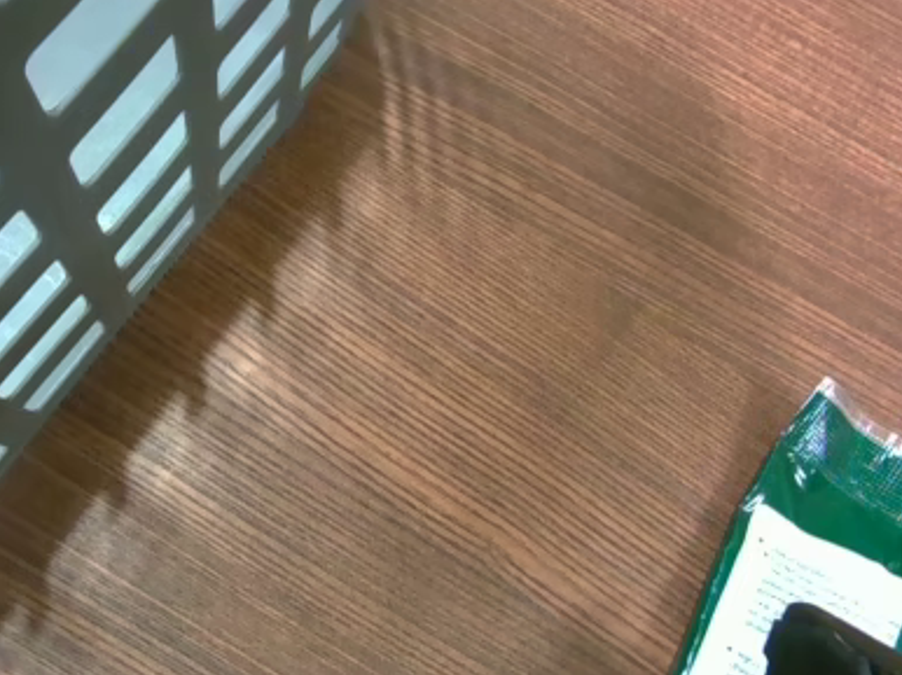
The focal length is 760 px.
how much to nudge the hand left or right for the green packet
right: 15.2 centimetres
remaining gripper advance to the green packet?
11.8 centimetres
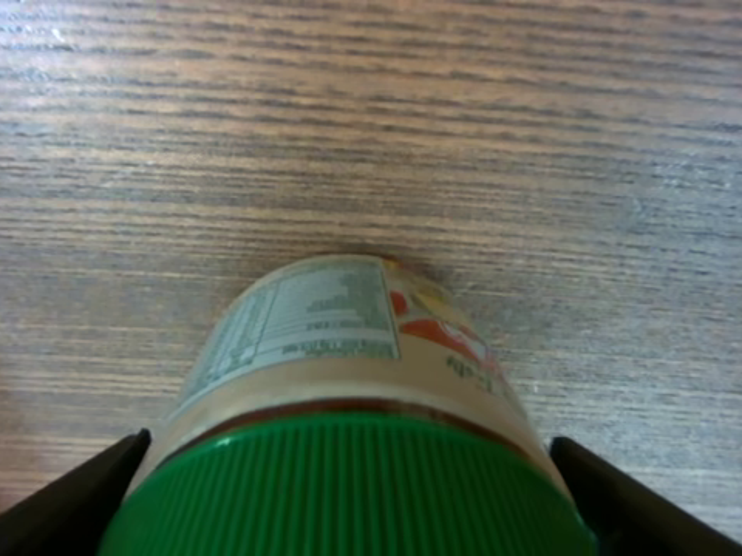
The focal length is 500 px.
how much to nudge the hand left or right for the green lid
left: 0.2 centimetres
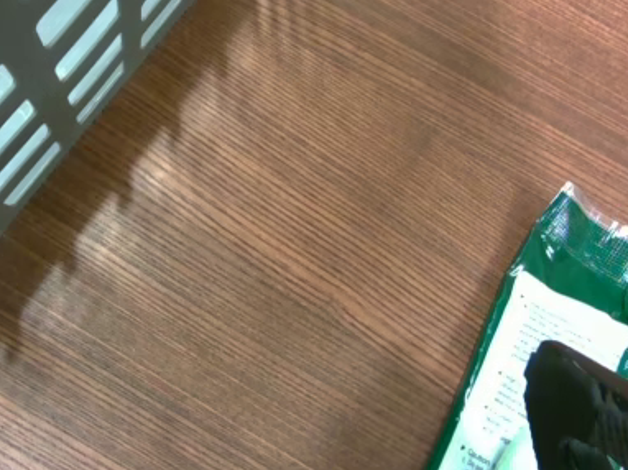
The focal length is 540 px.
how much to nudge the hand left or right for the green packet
right: 15.1 centimetres
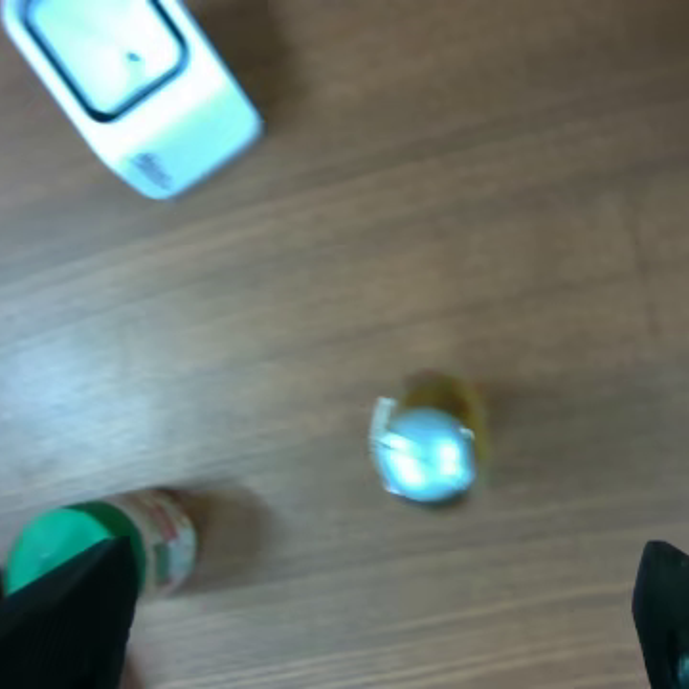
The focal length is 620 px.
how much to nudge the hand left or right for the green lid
left: 15.8 centimetres
